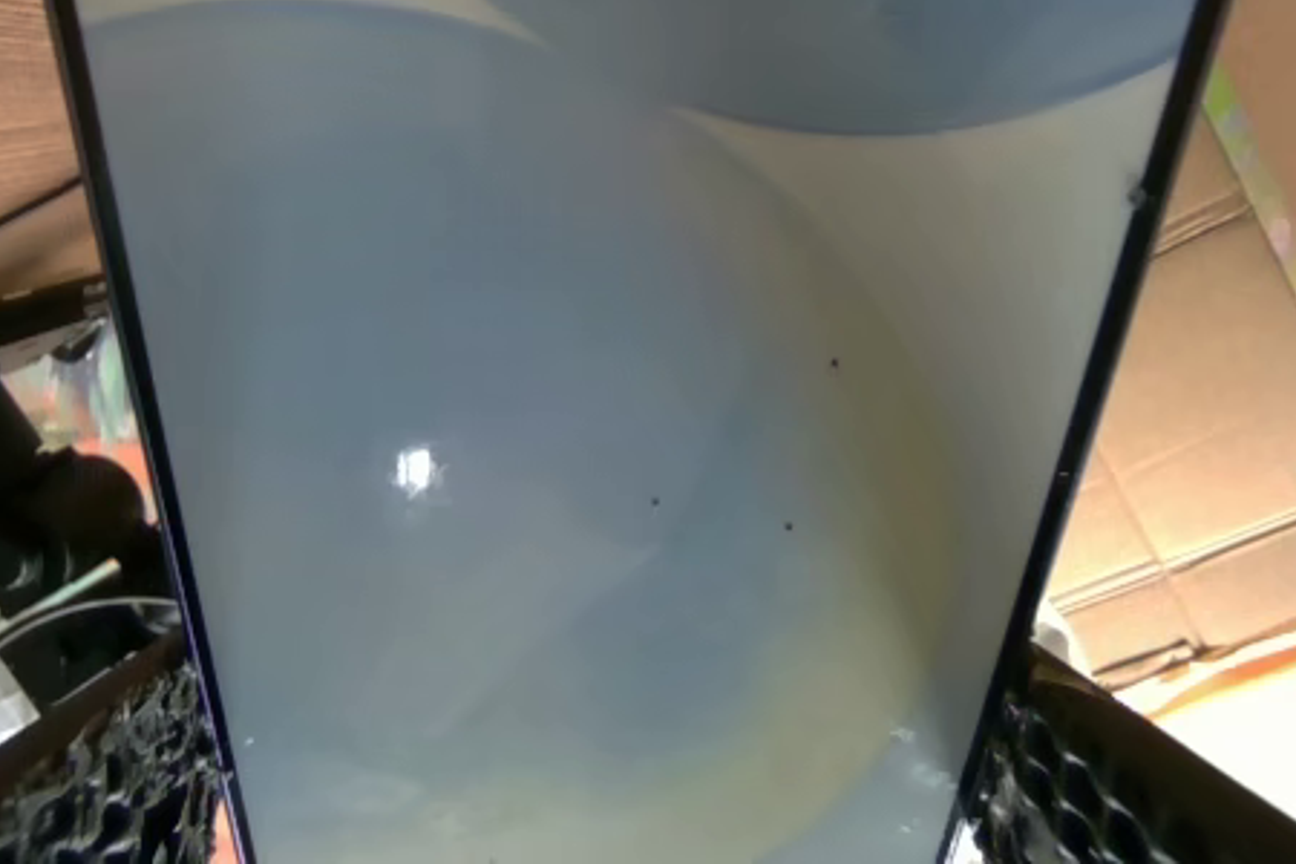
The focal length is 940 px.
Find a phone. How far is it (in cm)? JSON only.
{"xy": [629, 139], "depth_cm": 6.4}
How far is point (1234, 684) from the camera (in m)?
0.987
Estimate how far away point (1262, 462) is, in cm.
92.3
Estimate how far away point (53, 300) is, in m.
0.577
